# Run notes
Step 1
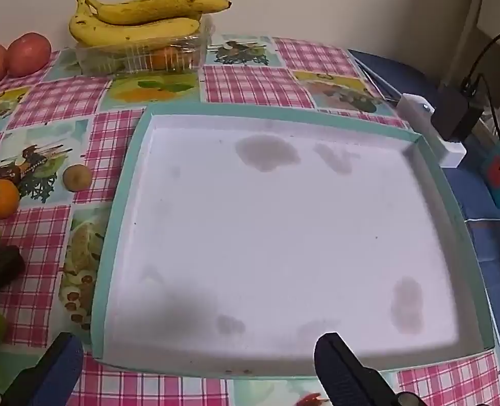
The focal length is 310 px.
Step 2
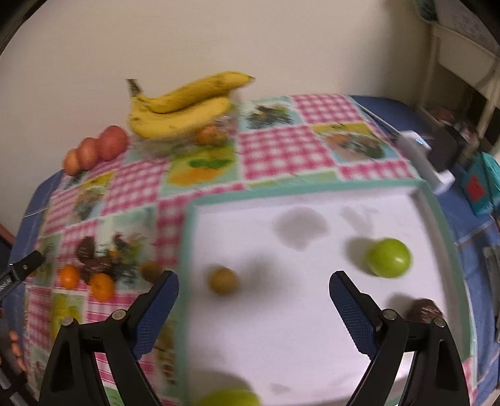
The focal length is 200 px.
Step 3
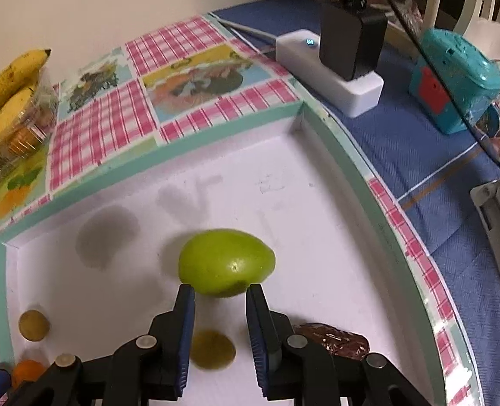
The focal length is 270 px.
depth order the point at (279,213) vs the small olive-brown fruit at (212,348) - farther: the point at (279,213)
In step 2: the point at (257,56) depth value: 0.330 m
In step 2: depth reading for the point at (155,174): 0.296 m
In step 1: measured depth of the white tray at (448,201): 0.263 m
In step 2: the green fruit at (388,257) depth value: 0.140 m
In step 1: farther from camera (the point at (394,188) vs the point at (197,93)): the point at (197,93)
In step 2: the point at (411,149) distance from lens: 0.236 m
